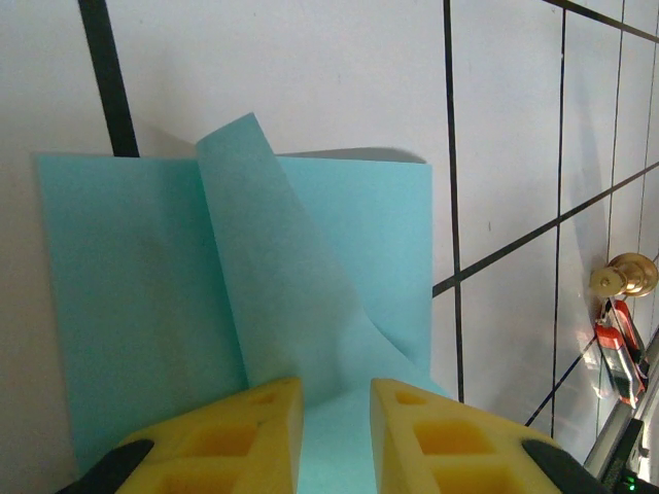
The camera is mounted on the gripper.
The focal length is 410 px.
The forward distance from the fingertips along the gripper's pointing direction to the brass-coloured knob @ (630, 275) is 15.9 centimeters.
Aligning the TCP with the brass-coloured knob @ (630, 275) requires a shift to the right.
